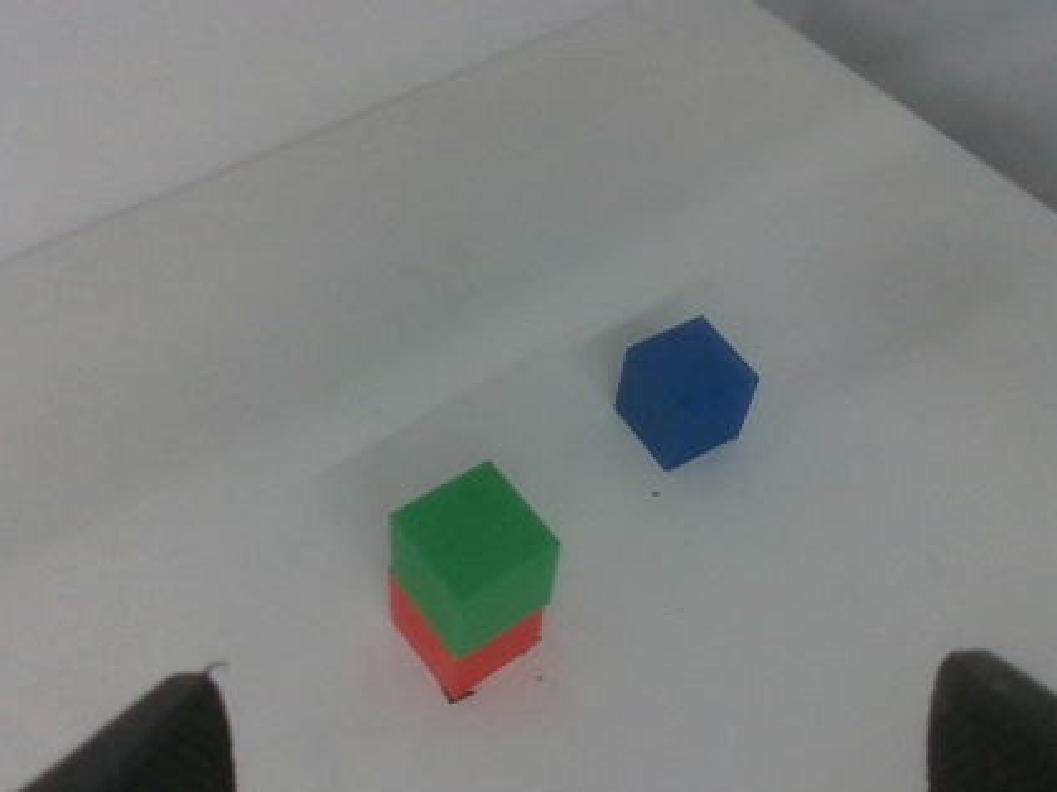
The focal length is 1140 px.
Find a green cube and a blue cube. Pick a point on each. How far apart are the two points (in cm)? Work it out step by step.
Green cube: pixel (473, 541), depth ≈ 45.3 cm
Blue cube: pixel (684, 392), depth ≈ 56.6 cm
Gap in the image plane ≈ 11.7 cm
Depth gap = 56.6 - 45.3 = 11.3 cm
Straight-line distance = sqrt(gap in the image plane^2 + depth gap^2) = sqrt(11.7^2 + 11.3^2) = 16.3 cm
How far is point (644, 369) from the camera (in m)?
0.58
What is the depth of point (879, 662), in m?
0.54
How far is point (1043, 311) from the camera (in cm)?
67.3
